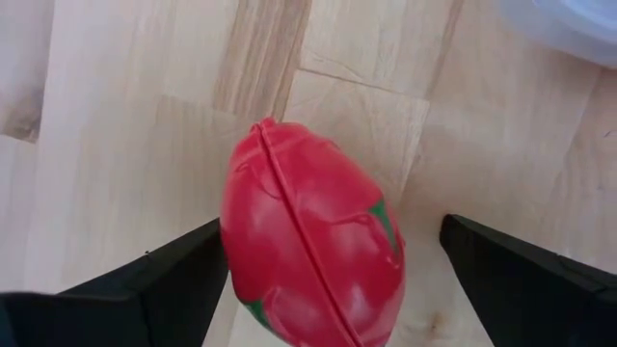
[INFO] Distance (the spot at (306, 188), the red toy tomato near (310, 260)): 0.016 metres
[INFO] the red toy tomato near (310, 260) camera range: 0.067 metres
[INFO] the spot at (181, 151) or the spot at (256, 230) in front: The spot at (256, 230)
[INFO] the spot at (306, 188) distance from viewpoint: 0.069 metres
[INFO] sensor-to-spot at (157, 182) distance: 0.116 metres
